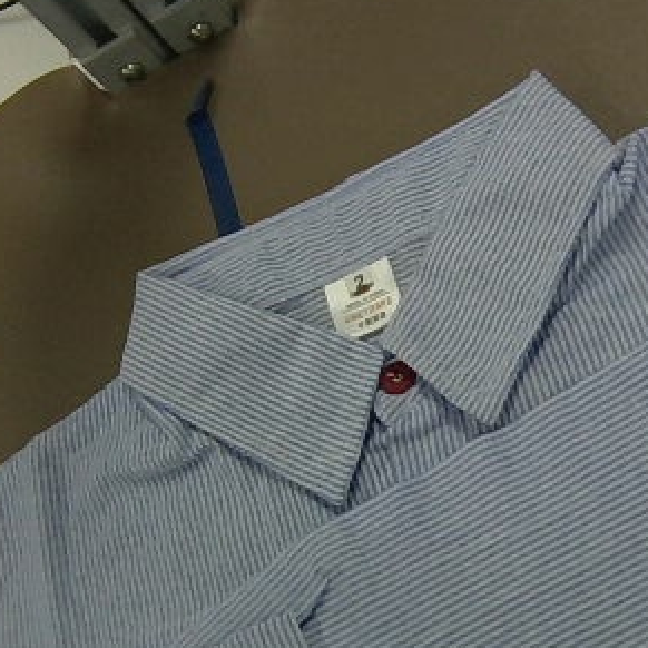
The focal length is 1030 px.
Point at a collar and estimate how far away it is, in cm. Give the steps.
Pixel: (499, 192)
Opposite edges: (183, 416), (586, 212)
Span in pixels = sqrt((586 - 183)^2 + (416 - 212)^2) = 452 px
True span ≈ 15.6 cm
Distance = focal length * true span / span in pixels = 1030 * 15.6 / 452 = 35.5 cm
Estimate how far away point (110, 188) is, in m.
0.420
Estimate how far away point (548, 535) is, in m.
0.313
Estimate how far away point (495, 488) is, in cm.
32.3
